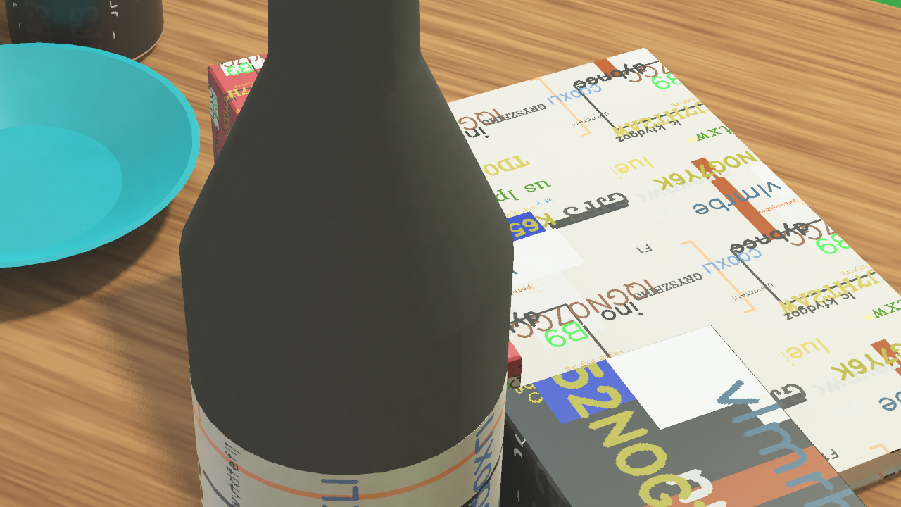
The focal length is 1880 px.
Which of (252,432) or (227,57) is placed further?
(227,57)

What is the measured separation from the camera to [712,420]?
0.477 metres

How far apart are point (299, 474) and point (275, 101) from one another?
0.089 m

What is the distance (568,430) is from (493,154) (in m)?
0.280

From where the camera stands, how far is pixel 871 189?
0.749 m

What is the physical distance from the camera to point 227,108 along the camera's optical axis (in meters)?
0.637

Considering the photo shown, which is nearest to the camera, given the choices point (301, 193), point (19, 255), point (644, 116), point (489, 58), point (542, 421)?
point (301, 193)

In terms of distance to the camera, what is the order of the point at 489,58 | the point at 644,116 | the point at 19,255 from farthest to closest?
the point at 489,58
the point at 644,116
the point at 19,255

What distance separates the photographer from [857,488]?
24.63 inches

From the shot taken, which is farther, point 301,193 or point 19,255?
point 19,255

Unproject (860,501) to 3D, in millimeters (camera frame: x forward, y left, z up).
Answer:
(457, -100, -60)

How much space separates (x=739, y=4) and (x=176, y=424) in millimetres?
352

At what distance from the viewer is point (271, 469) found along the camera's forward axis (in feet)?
1.395

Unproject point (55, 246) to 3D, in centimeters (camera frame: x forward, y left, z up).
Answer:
(70.1, 14.8, 0.2)

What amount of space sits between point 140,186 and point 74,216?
2.8cm

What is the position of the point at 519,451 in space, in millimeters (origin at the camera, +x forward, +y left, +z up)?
(474, -17, -50)

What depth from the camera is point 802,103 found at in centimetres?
79.3

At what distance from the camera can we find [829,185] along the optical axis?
29.56 inches

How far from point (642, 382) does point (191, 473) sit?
0.646ft

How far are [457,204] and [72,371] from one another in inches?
11.61

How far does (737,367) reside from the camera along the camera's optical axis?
1.615 feet

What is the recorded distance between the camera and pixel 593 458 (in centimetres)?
46.6
